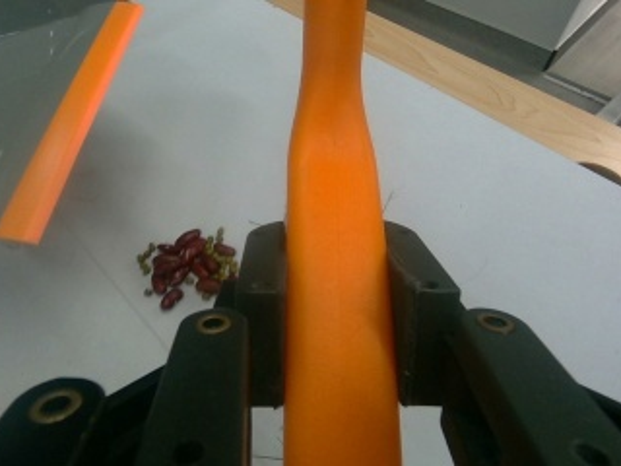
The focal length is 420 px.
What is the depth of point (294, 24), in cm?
41.8
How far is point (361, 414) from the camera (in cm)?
7.5
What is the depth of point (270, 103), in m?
0.346
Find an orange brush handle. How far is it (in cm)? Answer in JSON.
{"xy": [340, 381], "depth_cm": 7.7}
